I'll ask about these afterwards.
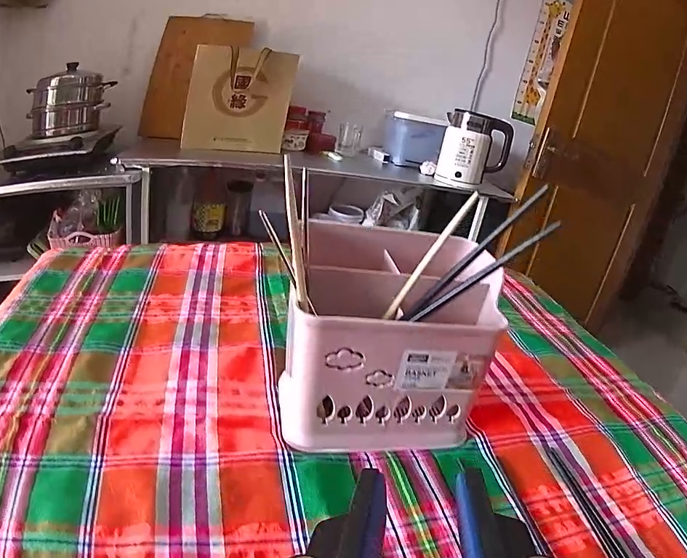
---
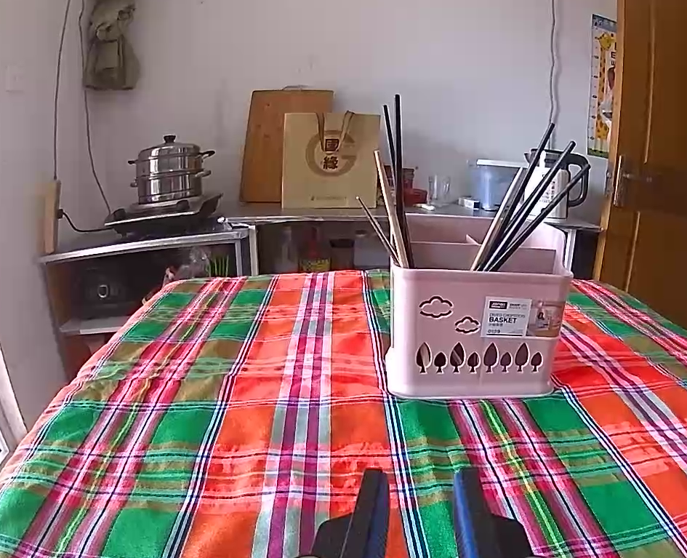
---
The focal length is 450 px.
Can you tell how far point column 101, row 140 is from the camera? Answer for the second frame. 1.56 meters.
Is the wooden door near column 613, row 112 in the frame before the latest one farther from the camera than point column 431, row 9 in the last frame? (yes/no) No.
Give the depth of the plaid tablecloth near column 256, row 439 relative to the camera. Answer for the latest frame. 0.30 meters.
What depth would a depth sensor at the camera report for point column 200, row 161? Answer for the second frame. 1.44 meters.
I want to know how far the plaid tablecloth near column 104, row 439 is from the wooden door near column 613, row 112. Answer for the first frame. 1.70 meters.
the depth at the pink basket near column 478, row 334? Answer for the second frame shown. 0.34 meters.
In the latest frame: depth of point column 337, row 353 0.43 meters.
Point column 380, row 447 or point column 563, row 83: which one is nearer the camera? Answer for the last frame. Point column 380, row 447.
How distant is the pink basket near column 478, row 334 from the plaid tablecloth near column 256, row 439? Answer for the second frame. 0.19 meters.
